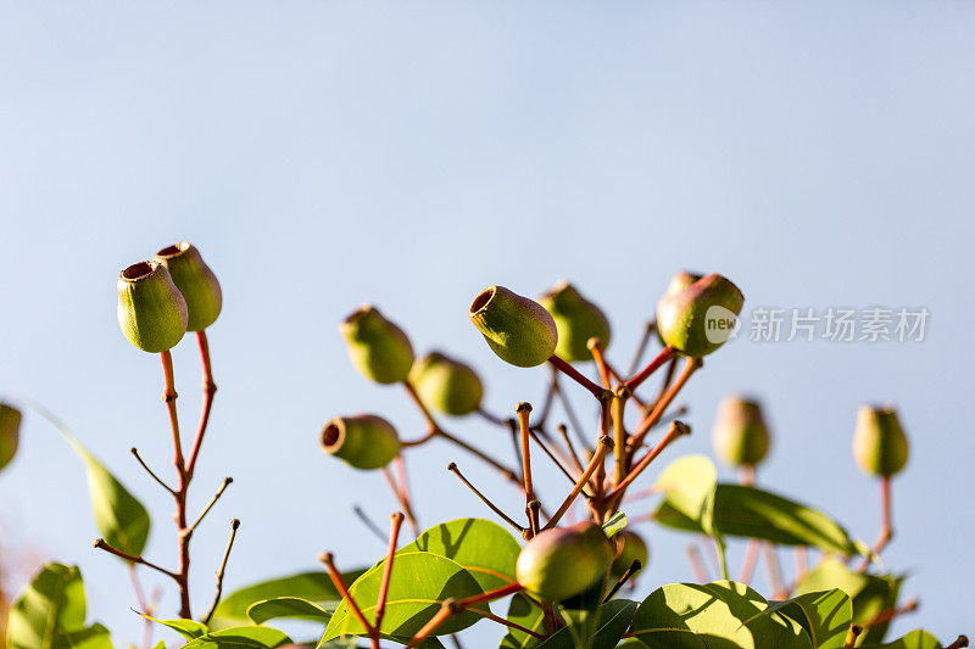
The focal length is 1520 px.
Q1. Width of the out-of-focus gum nut at x=563, y=561 please. (Unit: cm)
A1. Approximately 2.0 cm.

Q2. wondering how long the thin twig at x=386, y=574 is
(Unit: cm)
A2. Approximately 3.9 cm.

Q3. how far away is the thin twig at x=386, y=574 from the camera in this shot
(Unit: cm)
A3. Approximately 44.2 cm.

Q4. Where along the depth axis is the out-of-focus gum nut at x=563, y=561, counting from the camera in cm?
A4. Approximately 42.7 cm.

Q5. Whats the length of the out-of-focus gum nut at x=563, y=561
(Unit: cm)
A5. Approximately 2.8 cm.

